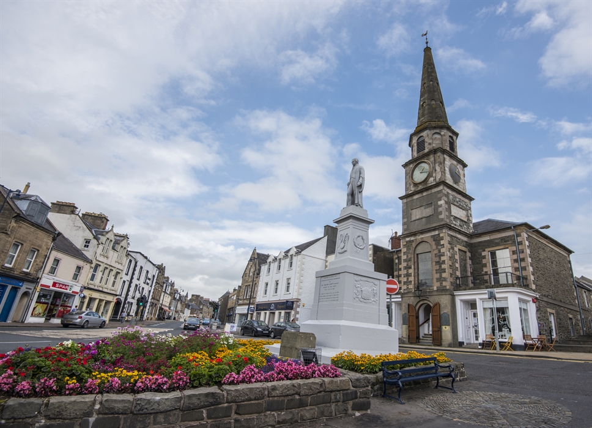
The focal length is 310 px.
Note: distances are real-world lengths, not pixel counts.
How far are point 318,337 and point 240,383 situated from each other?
5.29m

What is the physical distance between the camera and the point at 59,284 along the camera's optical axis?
87.9 ft

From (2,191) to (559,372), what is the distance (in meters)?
32.1

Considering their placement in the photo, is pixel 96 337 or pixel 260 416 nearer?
pixel 260 416

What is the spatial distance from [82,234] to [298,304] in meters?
23.8

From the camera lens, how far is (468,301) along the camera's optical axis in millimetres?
22938

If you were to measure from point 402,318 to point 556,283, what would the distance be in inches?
498

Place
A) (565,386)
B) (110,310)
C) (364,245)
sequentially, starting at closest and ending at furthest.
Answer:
(565,386)
(364,245)
(110,310)

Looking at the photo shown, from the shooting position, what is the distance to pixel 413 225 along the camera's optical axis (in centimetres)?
2767

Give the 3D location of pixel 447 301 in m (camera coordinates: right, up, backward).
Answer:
(11.06, -6.41, -22.78)

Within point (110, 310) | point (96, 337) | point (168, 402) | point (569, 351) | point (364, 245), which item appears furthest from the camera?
point (110, 310)

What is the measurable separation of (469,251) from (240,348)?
24.4 m

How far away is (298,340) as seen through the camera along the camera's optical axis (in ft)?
25.3

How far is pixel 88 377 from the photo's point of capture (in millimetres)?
3615

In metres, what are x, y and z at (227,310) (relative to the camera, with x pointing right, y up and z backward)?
(-14.82, -20.88, -67.12)

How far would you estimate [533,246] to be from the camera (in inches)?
934

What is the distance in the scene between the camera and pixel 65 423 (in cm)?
311

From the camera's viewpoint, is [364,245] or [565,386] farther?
[364,245]

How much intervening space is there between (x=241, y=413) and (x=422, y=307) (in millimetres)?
24588

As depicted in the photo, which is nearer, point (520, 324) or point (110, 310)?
point (520, 324)

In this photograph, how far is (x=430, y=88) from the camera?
3294 cm

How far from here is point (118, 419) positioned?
332 centimetres

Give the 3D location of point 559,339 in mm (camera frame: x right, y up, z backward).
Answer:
(19692, -9400, -23312)
